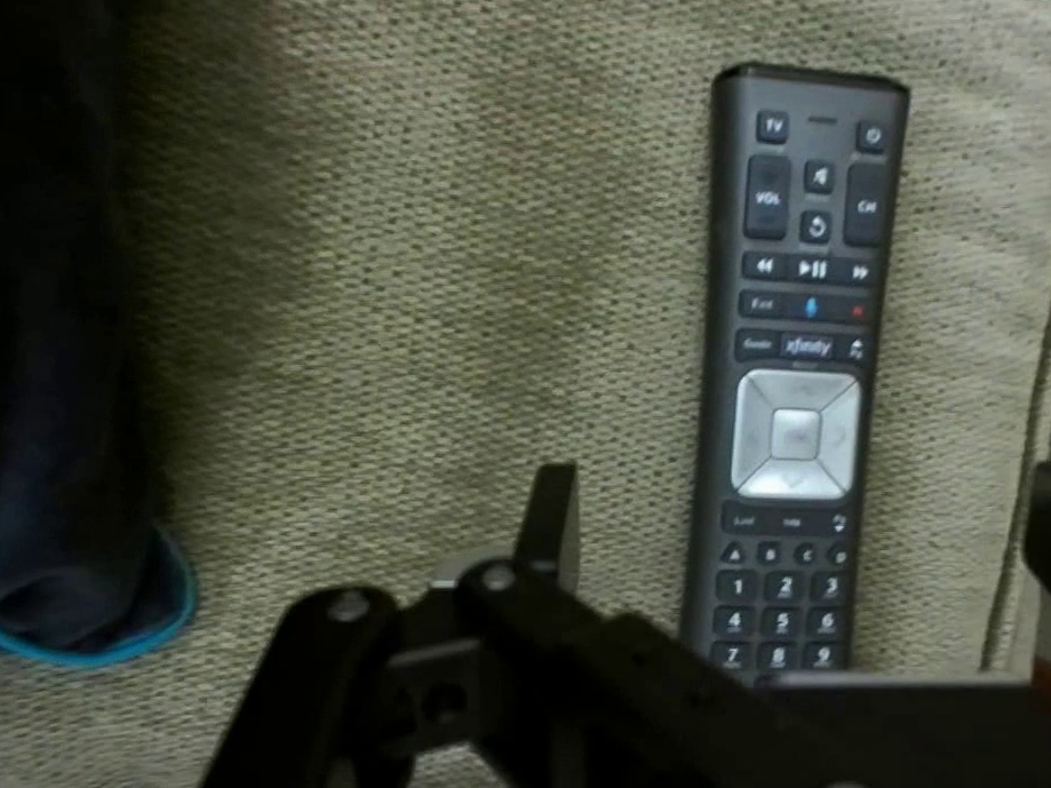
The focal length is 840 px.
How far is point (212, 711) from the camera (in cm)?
23.6
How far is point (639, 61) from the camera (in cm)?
22.7
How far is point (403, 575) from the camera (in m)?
0.232
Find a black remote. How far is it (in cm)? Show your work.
Pixel: (809, 122)
Endpoints: (706, 367), (872, 385)
Size in pixels = sqrt((872 - 706)**2 + (385 - 367)**2) = 167 px
Physical size ~ 4.4 cm
Distance = focal length * physical size / size in pixels = 840 * 4.4 / 167 = 22.1 cm
